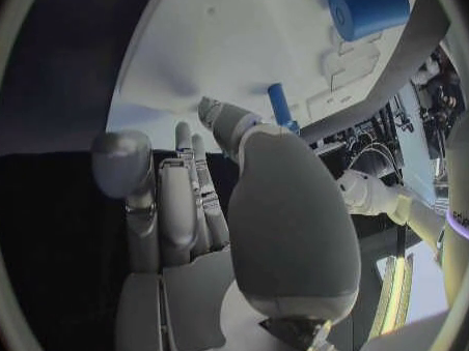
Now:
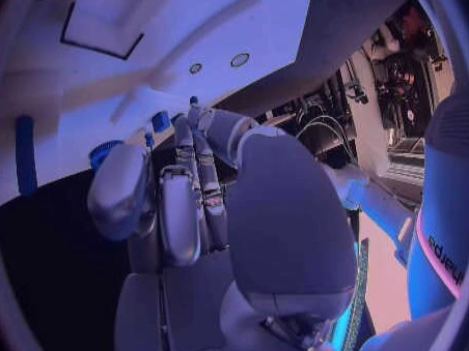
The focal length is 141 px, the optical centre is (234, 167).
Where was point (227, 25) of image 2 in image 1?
[351, 84]
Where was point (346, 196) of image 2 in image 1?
[393, 211]
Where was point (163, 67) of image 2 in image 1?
[320, 96]
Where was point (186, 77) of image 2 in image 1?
[322, 103]
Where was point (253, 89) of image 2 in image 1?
[335, 116]
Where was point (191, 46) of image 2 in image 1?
[336, 90]
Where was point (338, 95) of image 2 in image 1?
[388, 124]
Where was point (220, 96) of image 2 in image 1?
[319, 119]
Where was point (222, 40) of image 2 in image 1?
[346, 89]
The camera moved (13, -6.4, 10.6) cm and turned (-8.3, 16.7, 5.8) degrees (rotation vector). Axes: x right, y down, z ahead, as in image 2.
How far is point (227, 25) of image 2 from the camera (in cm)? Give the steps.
Match in image 1: (351, 84)
Lens distortion: too large to triangulate
Depth: about 8.7 cm
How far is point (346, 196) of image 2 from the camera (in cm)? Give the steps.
Match in image 1: (393, 211)
Lens distortion: too large to triangulate
Depth: about 38.9 cm
